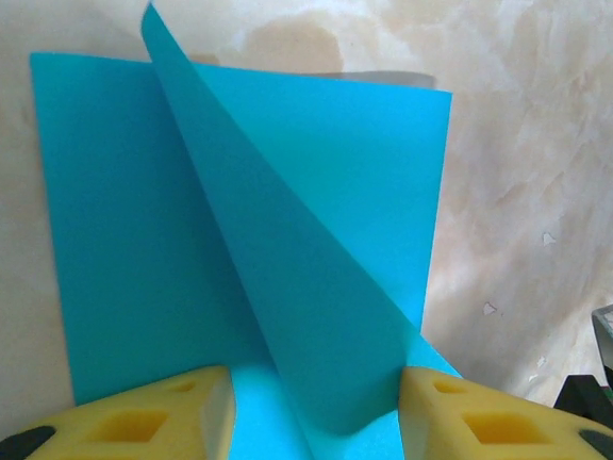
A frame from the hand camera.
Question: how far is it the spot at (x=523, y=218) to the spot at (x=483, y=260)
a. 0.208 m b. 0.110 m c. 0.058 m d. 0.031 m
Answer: d.

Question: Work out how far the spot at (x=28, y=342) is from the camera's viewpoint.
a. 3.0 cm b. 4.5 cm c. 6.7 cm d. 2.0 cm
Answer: c.

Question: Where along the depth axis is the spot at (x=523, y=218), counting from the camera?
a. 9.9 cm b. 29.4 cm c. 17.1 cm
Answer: c.

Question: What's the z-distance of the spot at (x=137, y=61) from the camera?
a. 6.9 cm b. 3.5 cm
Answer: a.

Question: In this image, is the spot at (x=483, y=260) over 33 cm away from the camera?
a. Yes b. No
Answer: b.

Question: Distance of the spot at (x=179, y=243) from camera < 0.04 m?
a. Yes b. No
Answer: b.

